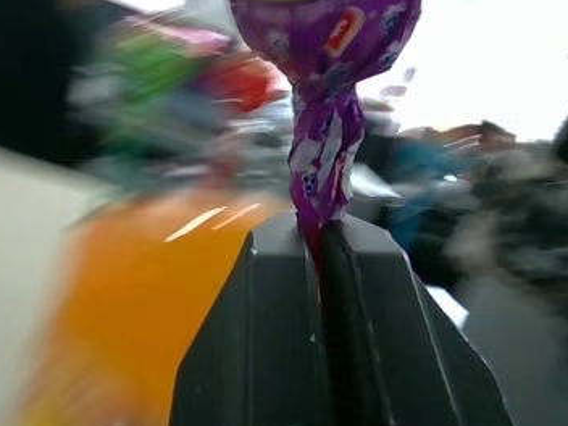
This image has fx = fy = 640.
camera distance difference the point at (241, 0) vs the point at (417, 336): 0.02 m
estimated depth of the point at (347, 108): 0.09 m
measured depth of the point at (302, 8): 0.08 m
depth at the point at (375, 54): 0.09 m
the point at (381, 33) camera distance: 0.08 m
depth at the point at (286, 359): 0.06 m
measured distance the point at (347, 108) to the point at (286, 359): 0.04 m
